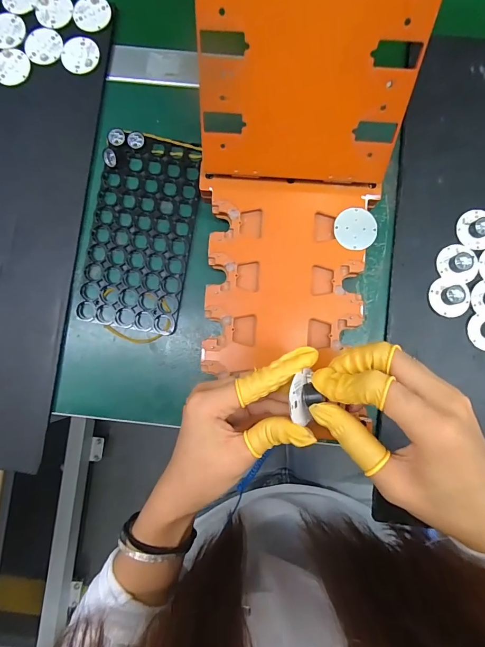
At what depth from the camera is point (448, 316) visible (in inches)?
13.08

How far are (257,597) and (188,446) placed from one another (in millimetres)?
139

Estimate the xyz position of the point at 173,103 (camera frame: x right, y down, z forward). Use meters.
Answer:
(-0.072, -0.228, 0.356)

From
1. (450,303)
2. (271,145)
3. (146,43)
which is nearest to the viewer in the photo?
(271,145)

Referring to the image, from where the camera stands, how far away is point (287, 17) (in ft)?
0.776

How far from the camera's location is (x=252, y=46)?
9.69 inches

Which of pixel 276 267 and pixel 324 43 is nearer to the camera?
pixel 324 43

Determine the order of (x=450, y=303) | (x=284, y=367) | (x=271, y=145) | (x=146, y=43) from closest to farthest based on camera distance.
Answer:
(x=284, y=367) → (x=271, y=145) → (x=450, y=303) → (x=146, y=43)

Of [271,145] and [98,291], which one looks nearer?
[271,145]

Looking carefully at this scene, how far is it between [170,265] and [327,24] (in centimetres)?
22.6

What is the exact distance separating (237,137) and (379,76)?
11.5cm

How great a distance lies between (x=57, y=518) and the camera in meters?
0.866

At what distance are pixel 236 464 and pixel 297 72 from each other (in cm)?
29.0

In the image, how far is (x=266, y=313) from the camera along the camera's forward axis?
1.040 ft

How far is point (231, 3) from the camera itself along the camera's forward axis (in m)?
0.230

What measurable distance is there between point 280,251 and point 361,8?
0.577 feet

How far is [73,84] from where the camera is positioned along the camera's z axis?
1.166ft

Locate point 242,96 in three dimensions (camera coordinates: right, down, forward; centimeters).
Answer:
(0.0, -17.7, 26.8)

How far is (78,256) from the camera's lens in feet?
1.138

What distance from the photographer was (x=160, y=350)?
0.343 metres

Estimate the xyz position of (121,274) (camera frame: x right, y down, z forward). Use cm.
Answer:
(-12.1, -5.0, 34.4)

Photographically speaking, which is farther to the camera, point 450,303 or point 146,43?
point 146,43

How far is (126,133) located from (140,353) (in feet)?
0.720
